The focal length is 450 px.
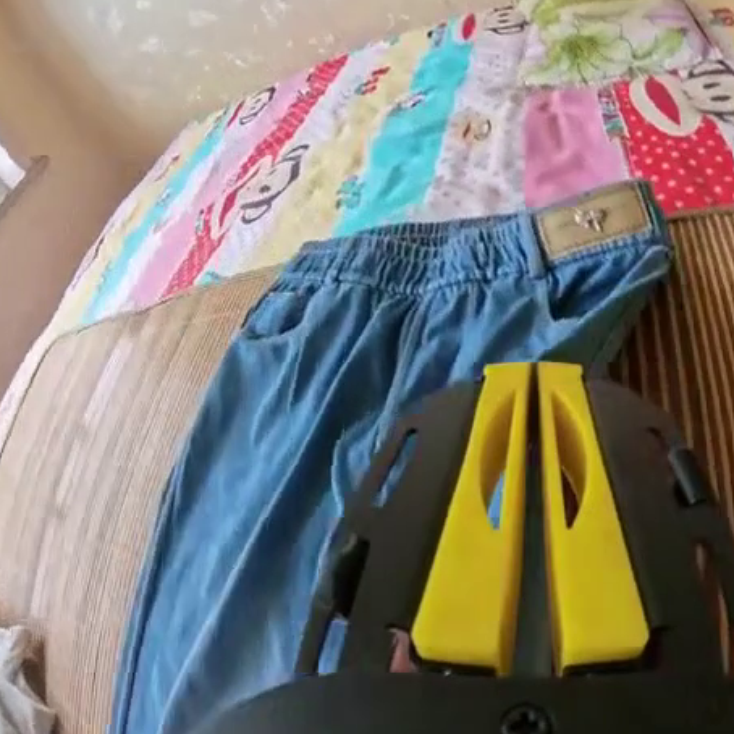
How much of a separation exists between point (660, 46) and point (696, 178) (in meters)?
0.32

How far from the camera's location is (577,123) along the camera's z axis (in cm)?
45.1

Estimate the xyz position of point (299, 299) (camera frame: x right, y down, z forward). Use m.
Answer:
(-0.064, -0.062, 0.433)

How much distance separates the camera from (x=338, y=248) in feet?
1.45

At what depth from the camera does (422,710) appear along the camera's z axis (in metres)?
0.05

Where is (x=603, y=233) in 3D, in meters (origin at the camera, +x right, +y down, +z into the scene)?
(0.167, -0.101, 0.292)

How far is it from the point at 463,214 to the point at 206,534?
0.39m

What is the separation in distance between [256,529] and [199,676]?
0.431ft

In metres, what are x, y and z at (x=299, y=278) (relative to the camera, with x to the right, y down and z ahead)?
(-0.068, -0.085, 0.456)

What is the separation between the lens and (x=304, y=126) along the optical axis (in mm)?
823

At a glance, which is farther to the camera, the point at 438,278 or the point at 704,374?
the point at 438,278

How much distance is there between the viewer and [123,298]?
0.79 metres

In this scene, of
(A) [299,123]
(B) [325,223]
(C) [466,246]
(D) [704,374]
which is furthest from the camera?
(A) [299,123]

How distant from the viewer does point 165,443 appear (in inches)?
19.00

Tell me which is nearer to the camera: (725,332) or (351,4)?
(725,332)

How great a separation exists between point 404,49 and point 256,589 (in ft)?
3.28

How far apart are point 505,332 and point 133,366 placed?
0.53 metres

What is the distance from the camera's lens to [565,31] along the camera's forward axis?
556mm

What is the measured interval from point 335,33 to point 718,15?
0.88 metres

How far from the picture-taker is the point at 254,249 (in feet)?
2.02

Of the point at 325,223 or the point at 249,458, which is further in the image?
the point at 325,223

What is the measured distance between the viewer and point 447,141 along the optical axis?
55.6cm

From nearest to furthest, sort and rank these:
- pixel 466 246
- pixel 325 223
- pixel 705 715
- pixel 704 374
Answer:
1. pixel 705 715
2. pixel 704 374
3. pixel 466 246
4. pixel 325 223
